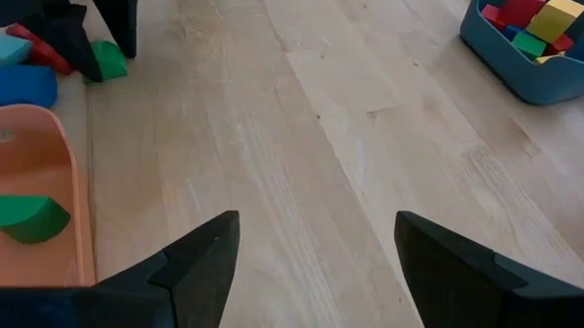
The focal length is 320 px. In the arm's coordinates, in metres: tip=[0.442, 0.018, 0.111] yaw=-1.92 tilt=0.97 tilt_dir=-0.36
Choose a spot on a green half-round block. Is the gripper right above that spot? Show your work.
Green half-round block: pixel (29, 217)
Spot straight below the gripper: (302, 299)
Gap right in the image ≈ -0.162 m
Gap up in the image ≈ 0.034 m
Image right, in the arm's axes = (cos(yaw), sin(yaw)) = (cos(-1.92), sin(-1.92)) = (-0.342, -0.940)
Image up, in the arm's axes = (-sin(yaw), cos(yaw)) = (0.940, -0.342)
Move = gap right · image right + gap up · image up = -0.162 · (-0.342, -0.940) + 0.034 · (0.940, -0.342) = (0.087, 0.141) m
Goal = tip + move = (0.442, 0.018) + (0.087, 0.141) = (0.529, 0.159) m
Length of the move = √(0.087² + 0.141²) = 0.166 m
Lined up (within 0.02 m)? 0.166 ≥ 0.02, so no
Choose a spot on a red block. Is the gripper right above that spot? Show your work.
Red block: pixel (515, 10)
Spot straight below the gripper: (302, 299)
Gap right in the image ≈ 0.223 m
Gap up in the image ≈ 0.275 m
Image right, in the arm's axes = (cos(yaw), sin(yaw)) = (cos(-1.92), sin(-1.92)) = (-0.342, -0.940)
Image up, in the arm's axes = (-sin(yaw), cos(yaw)) = (0.940, -0.342)
Move = gap right · image right + gap up · image up = 0.223 · (-0.342, -0.940) + 0.275 · (0.940, -0.342) = (0.182, -0.304) m
Goal = tip + move = (0.442, 0.018) + (0.182, -0.304) = (0.624, -0.286) m
Length of the move = √(0.182² + (-0.304)²) = 0.354 m
Lined up (within 0.02 m)? 0.354 ≥ 0.02, so no
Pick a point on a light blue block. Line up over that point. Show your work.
Light blue block: pixel (4, 51)
Spot straight below the gripper: (302, 299)
Gap right in the image ≈ -0.256 m
Gap up in the image ≈ 0.190 m
Image right, in the arm's axes = (cos(yaw), sin(yaw)) = (cos(-1.92), sin(-1.92)) = (-0.342, -0.940)
Image up, in the arm's axes = (-sin(yaw), cos(yaw)) = (0.940, -0.342)
Move = gap right · image right + gap up · image up = -0.256 · (-0.342, -0.940) + 0.190 · (0.940, -0.342) = (0.266, 0.176) m
Goal = tip + move = (0.442, 0.018) + (0.266, 0.176) = (0.708, 0.194) m
Length of the move = √(0.266² + 0.176²) = 0.319 m
Already lined up (within 0.02 m)? 0.319 ≥ 0.02, so no
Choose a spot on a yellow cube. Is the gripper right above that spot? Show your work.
Yellow cube: pixel (563, 10)
Spot straight below the gripper: (302, 299)
Gap right in the image ≈ 0.253 m
Gap up in the image ≈ 0.253 m
Image right, in the arm's axes = (cos(yaw), sin(yaw)) = (cos(-1.92), sin(-1.92)) = (-0.342, -0.940)
Image up, in the arm's axes = (-sin(yaw), cos(yaw)) = (0.940, -0.342)
Move = gap right · image right + gap up · image up = 0.253 · (-0.342, -0.940) + 0.253 · (0.940, -0.342) = (0.151, -0.324) m
Goal = tip + move = (0.442, 0.018) + (0.151, -0.324) = (0.593, -0.306) m
Length of the move = √(0.151² + (-0.324)²) = 0.357 m
Lined up (within 0.02 m)? 0.357 ≥ 0.02, so no
